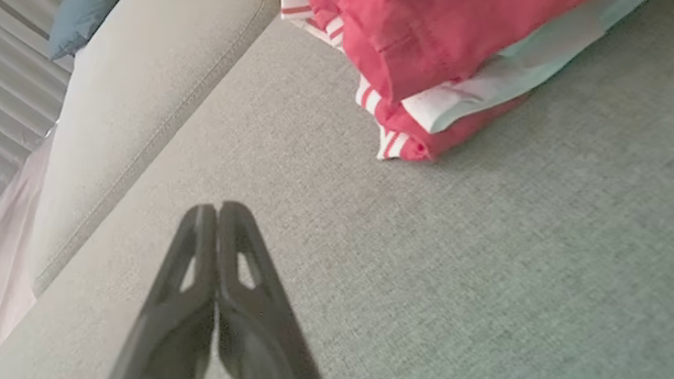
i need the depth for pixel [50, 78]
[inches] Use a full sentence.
The camera sees pixel [50, 78] at a depth of 137.4 inches.
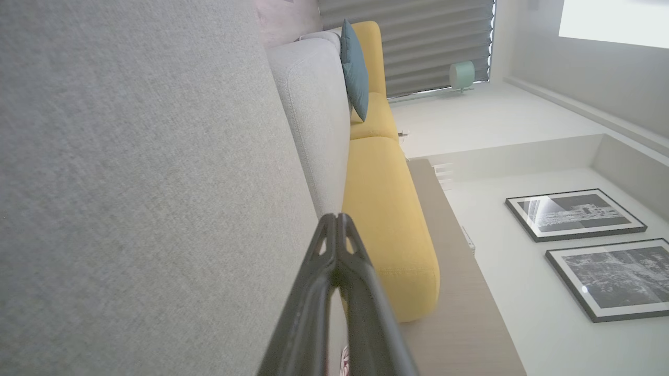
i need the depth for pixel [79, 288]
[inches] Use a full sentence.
The camera sees pixel [79, 288] at a depth of 4.3 inches.
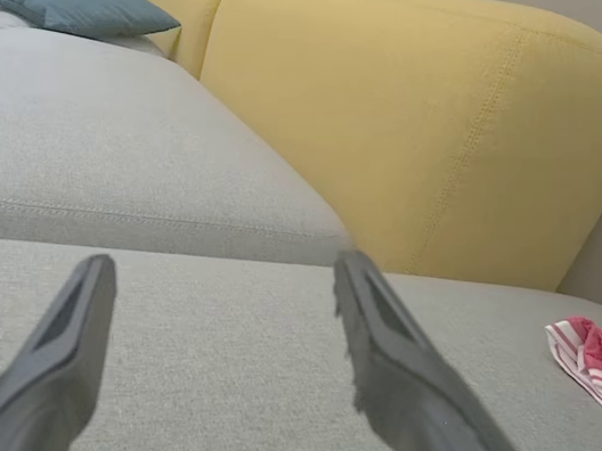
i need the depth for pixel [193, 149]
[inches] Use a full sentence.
The camera sees pixel [193, 149] at a depth of 31.3 inches.
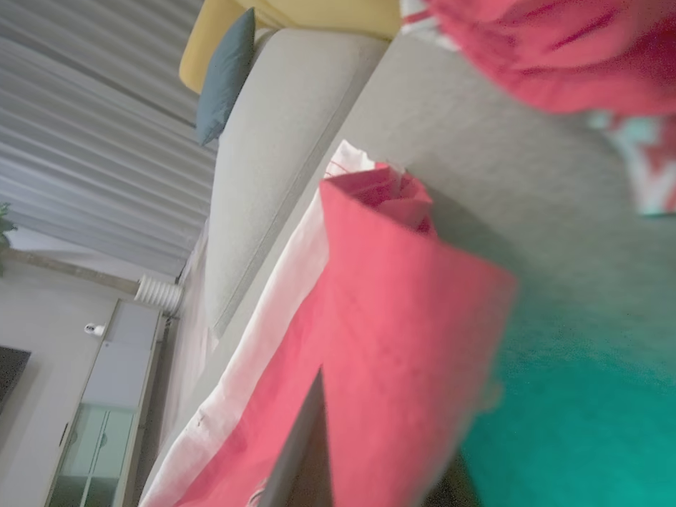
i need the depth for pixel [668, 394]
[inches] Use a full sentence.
The camera sees pixel [668, 394] at a depth of 2.5 inches.
